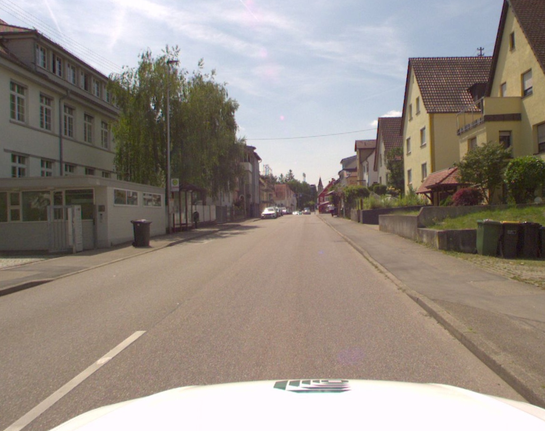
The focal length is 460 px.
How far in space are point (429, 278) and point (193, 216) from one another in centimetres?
2508

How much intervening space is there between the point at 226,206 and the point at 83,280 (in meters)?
36.0

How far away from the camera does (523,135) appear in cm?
2144

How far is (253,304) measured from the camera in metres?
7.25

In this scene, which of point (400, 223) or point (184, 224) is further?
point (184, 224)

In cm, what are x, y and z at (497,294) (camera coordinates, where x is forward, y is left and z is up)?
(664, -338, -116)

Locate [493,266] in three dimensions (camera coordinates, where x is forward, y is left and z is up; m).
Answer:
(9.63, -4.82, -1.08)

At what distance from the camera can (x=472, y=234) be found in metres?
13.8

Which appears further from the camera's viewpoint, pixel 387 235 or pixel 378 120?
pixel 378 120

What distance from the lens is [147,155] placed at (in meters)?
27.2

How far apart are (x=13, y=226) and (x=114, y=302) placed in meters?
13.8

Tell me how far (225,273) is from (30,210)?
1301 centimetres

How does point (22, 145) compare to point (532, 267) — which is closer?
point (532, 267)

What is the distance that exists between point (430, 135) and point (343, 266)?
25.7 m

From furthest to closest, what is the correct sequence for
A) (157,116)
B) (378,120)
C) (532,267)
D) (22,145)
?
1. (378,120)
2. (157,116)
3. (22,145)
4. (532,267)

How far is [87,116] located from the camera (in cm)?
3016

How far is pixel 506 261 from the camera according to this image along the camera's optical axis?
10916 mm

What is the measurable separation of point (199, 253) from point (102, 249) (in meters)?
4.84

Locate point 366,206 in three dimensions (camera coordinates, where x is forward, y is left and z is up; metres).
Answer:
(32.11, -6.76, 0.61)

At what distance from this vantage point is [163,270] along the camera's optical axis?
11.5m

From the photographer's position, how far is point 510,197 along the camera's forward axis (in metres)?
18.8

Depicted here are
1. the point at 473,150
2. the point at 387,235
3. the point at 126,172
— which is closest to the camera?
the point at 387,235

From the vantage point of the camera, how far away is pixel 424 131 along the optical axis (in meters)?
35.9
